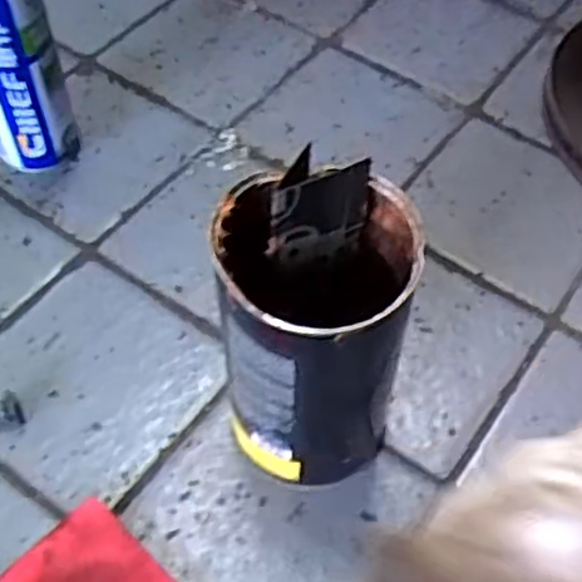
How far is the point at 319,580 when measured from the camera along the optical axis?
0.45 meters

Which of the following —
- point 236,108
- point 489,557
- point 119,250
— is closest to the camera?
point 489,557

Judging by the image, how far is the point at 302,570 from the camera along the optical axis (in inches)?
17.88

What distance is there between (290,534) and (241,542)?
0.03m

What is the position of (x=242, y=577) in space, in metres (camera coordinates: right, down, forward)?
(-0.028, 0.164, 0.451)

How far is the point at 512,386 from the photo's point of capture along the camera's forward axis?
1.745ft

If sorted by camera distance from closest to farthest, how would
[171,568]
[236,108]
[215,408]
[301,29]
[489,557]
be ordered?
[489,557]
[171,568]
[215,408]
[236,108]
[301,29]

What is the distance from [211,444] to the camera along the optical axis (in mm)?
501

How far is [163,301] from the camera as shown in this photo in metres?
0.56

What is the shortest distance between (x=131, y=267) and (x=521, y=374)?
288mm

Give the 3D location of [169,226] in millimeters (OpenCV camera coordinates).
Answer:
(-92, -49, 605)

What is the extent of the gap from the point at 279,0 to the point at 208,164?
225mm

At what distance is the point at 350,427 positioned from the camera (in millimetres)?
505

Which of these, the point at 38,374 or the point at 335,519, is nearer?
the point at 335,519

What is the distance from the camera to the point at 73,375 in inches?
20.87

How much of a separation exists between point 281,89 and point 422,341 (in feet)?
0.92

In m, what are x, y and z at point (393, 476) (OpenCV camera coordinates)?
(0.064, 0.116, 0.493)

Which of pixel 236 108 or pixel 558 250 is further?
pixel 236 108

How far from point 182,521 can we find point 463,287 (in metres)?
0.26

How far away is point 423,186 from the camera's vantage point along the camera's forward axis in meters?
0.63

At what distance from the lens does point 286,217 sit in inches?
14.36

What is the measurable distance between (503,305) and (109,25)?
0.45 meters

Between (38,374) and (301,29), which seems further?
(301,29)
